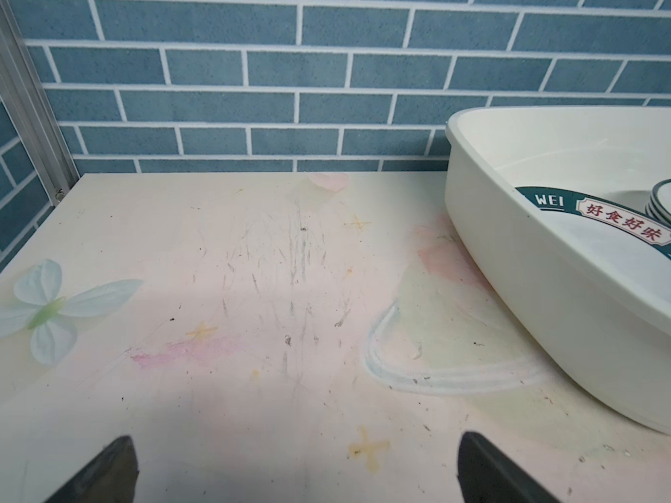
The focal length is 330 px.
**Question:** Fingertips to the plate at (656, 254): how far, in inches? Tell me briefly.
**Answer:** About 14.8 inches.

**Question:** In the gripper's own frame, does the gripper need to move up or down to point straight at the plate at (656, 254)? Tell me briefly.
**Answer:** The gripper should go down.

